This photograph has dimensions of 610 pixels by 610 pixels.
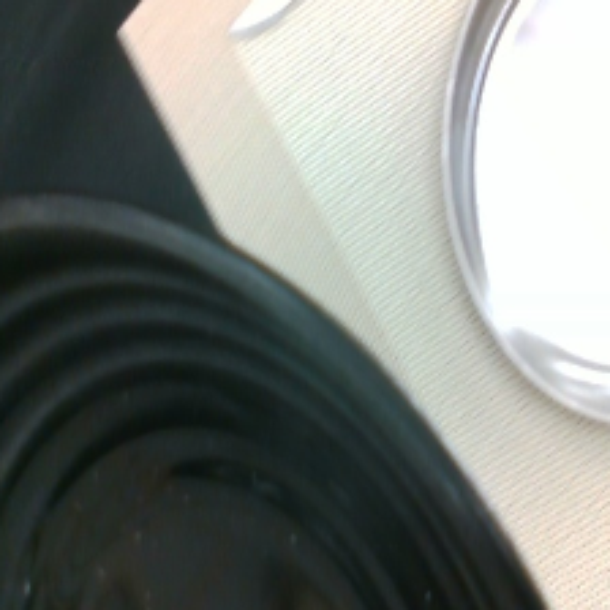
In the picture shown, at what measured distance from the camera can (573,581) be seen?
11.89 inches

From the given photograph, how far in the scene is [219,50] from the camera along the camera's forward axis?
1.106 feet

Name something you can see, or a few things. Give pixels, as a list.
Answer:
- bowl [205,450]

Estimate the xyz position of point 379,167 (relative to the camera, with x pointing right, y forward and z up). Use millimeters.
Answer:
(31, 321, 44)

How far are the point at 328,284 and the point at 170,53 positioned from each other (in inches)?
4.48

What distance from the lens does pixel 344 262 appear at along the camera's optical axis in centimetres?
32.3

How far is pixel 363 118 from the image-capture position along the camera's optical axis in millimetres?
324

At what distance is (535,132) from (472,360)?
0.07 m

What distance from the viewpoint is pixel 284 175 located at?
32.9 centimetres

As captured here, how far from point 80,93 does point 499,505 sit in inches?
10.01

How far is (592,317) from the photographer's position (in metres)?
0.30

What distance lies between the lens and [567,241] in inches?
11.88

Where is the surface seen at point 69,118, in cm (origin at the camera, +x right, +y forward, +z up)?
(-13.0, 35.9, 6.6)

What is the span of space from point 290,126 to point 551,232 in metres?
0.13

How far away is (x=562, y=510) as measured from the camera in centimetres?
30.3
